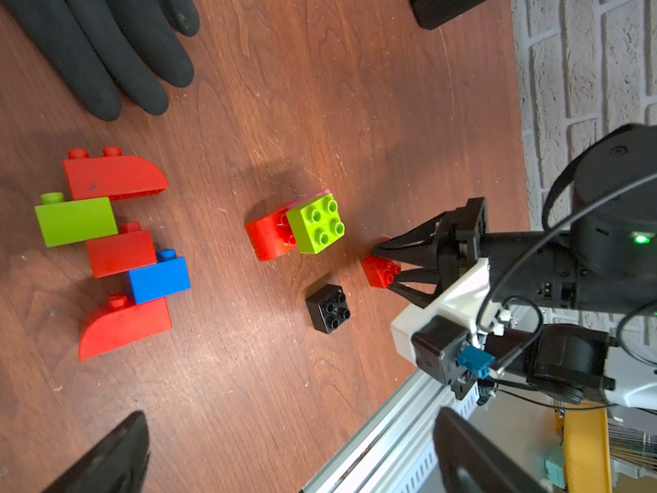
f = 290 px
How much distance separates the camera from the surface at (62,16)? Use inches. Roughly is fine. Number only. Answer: 5
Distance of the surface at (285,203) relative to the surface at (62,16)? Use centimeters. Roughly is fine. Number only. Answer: 17
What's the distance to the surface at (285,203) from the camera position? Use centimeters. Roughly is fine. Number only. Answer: 26
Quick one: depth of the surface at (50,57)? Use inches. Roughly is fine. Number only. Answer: 6
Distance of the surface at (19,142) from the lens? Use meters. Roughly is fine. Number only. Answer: 0.14
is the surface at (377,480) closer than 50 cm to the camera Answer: Yes.
